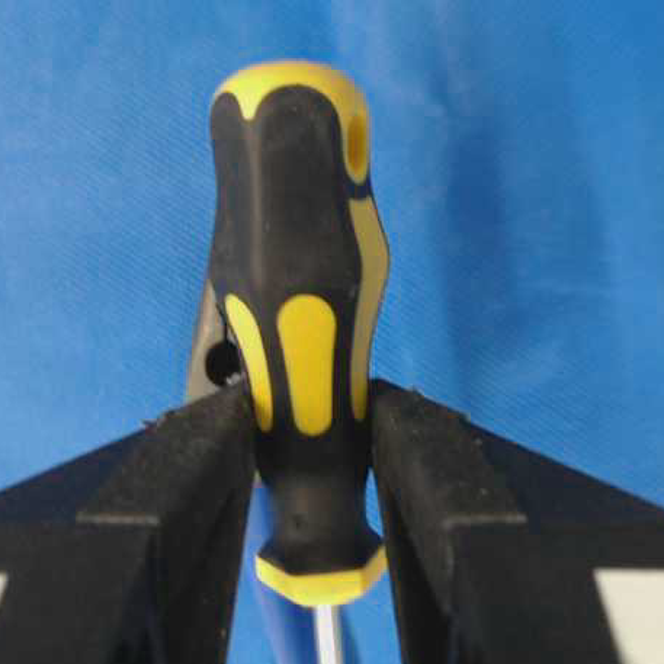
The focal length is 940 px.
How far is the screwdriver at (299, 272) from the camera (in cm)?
13.1
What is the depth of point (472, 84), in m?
0.201
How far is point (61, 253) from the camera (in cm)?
21.8
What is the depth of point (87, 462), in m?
0.110
